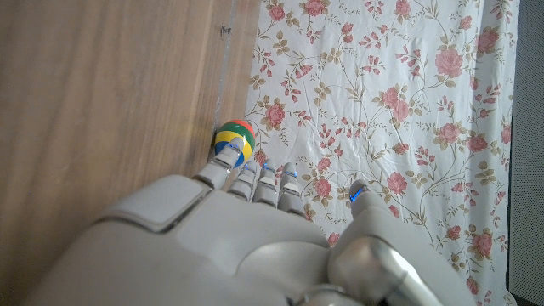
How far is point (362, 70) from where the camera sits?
0.576 metres

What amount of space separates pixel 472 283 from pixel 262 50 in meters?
0.904

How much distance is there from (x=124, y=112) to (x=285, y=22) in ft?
1.966

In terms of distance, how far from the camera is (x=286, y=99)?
560mm

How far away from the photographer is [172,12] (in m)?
0.131

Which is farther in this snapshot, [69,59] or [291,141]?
[291,141]

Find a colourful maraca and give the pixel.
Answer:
(234, 133)

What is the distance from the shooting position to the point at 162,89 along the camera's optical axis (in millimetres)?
133

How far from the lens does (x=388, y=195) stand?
56.7 cm

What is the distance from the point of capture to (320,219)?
21.75 inches

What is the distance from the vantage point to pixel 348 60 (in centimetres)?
57.5

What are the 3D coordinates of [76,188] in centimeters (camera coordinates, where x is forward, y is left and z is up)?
(8.1, 8.5, -1.1)

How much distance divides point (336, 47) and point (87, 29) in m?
0.623

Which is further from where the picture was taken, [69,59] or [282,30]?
[282,30]

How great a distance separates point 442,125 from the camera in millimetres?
574

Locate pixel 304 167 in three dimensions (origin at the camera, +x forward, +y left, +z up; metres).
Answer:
(0.555, -0.087, -0.022)

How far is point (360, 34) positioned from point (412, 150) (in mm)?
363
